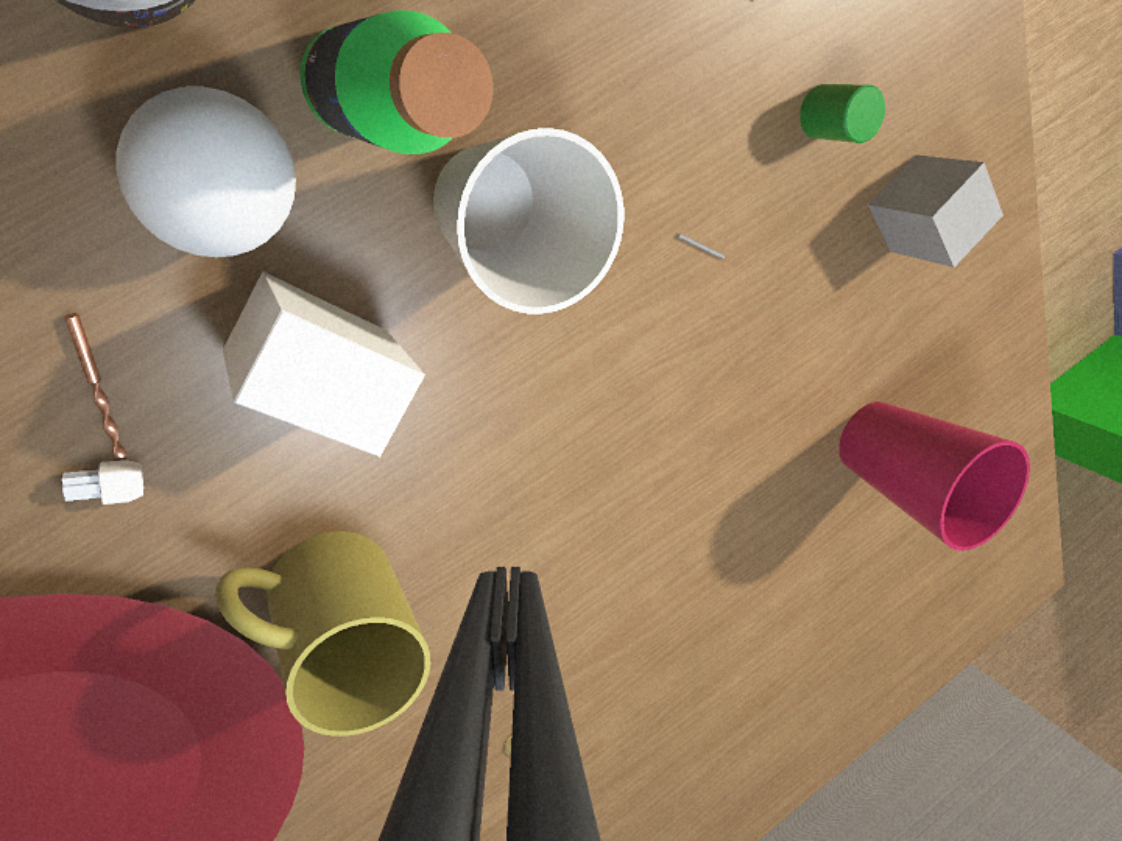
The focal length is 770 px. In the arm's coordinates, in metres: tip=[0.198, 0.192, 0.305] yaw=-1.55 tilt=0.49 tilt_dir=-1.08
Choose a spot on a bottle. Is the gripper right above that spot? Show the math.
Bottle: at (396, 81)
Spot straight below the gripper: (293, 266)
Gap right in the picture ≈ 0.024 m
Gap up in the picture ≈ 0.084 m
Picture right, in the arm's axes = (cos(yaw), sin(yaw)) = (cos(-1.55), sin(-1.55)) = (0.021, -1.000)
Picture up, in the arm's axes = (-sin(yaw), cos(yaw)) = (1.000, 0.021)
Move = gap right * picture right + gap up * picture up = 0.024 * (0.021, -1.000) + 0.084 * (1.000, 0.021) = (0.085, -0.022) m
Goal = tip + move = (0.198, 0.192) + (0.085, -0.022) = (0.283, 0.170) m
Length of the move = sqrt(0.085^2 + (-0.022)^2) = 0.088 m
Lined up (within 0.02 m)? 0.088 >= 0.02, so no
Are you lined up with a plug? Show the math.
Plug: at (105, 483)
Spot straight below the gripper: (293, 266)
Gap right in the picture ≈ -0.100 m
Gap up in the picture ≈ -0.089 m
Picture right, in the arm's axes = (cos(yaw), sin(yaw)) = (cos(-1.55), sin(-1.55)) = (0.021, -1.000)
Picture up, in the arm's axes = (-sin(yaw), cos(yaw)) = (1.000, 0.021)
Move = gap right * picture right + gap up * picture up = -0.100 * (0.021, -1.000) + (-0.089) * (1.000, 0.021) = (-0.091, 0.098) m
Goal = tip + move = (0.198, 0.192) + (-0.091, 0.098) = (0.107, 0.290) m
Length of the move = sqrt((-0.091)^2 + 0.098^2) = 0.134 m
Lined up (within 0.02 m)? 0.134 >= 0.02, so no
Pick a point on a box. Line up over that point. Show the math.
Box: at (318, 366)
Spot straight below the gripper: (293, 266)
Gap right in the picture ≈ -0.004 m
Gap up in the picture ≈ -0.027 m
Picture right, in the arm's axes = (cos(yaw), sin(yaw)) = (cos(-1.55), sin(-1.55)) = (0.021, -1.000)
Picture up, in the arm's axes = (-sin(yaw), cos(yaw)) = (1.000, 0.021)
Move = gap right * picture right + gap up * picture up = -0.004 * (0.021, -1.000) + (-0.027) * (1.000, 0.021) = (-0.027, 0.003) m
Goal = tip + move = (0.198, 0.192) + (-0.027, 0.003) = (0.171, 0.195) m
Length of the move = sqrt((-0.027)^2 + 0.003^2) = 0.027 m
Lined up to begin with (within 0.02 m)? 0.027 >= 0.02, so no
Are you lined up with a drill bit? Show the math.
Drill bit: at (94, 379)
Spot straight below the gripper: (293, 266)
Gap right in the picture ≈ -0.094 m
Gap up in the picture ≈ -0.040 m
Picture right, in the arm's axes = (cos(yaw), sin(yaw)) = (cos(-1.55), sin(-1.55)) = (0.021, -1.000)
Picture up, in the arm's axes = (-sin(yaw), cos(yaw)) = (1.000, 0.021)
Move = gap right * picture right + gap up * picture up = -0.094 * (0.021, -1.000) + (-0.040) * (1.000, 0.021) = (-0.042, 0.093) m
Goal = tip + move = (0.198, 0.192) + (-0.042, 0.093) = (0.156, 0.285) m
Length of the move = sqrt((-0.042)^2 + 0.093^2) = 0.102 m
Lined up (within 0.02 m)? 0.102 >= 0.02, so no
